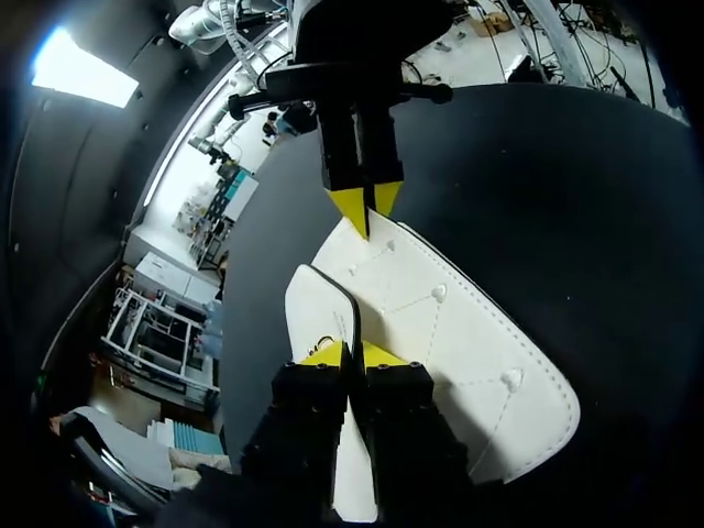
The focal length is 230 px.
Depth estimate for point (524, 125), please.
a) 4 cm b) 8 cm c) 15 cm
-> c
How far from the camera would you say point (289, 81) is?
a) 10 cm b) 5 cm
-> a
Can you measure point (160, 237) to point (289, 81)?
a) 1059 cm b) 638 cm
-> b
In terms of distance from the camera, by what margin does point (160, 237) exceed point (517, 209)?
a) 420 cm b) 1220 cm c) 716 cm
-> a
